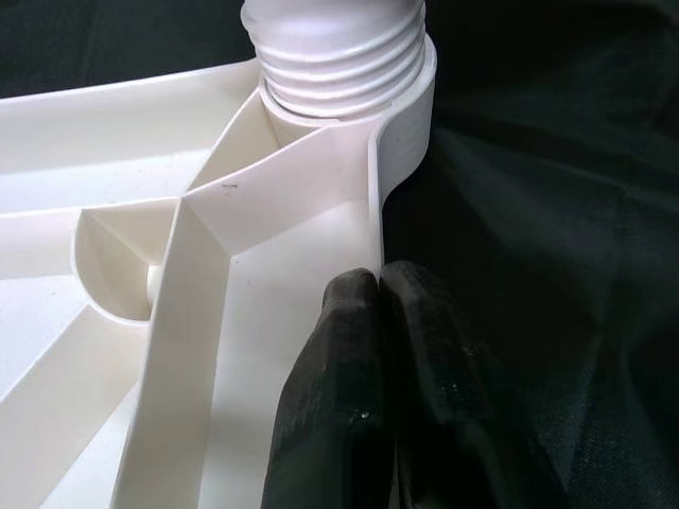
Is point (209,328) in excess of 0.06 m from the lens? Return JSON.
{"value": true}
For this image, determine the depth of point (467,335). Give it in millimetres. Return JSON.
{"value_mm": 68}
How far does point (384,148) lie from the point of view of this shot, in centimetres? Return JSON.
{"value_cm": 13.3}
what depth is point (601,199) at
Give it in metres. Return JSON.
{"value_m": 0.141}
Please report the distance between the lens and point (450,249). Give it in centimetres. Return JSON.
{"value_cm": 14.1}
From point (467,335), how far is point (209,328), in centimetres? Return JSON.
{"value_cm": 9.7}
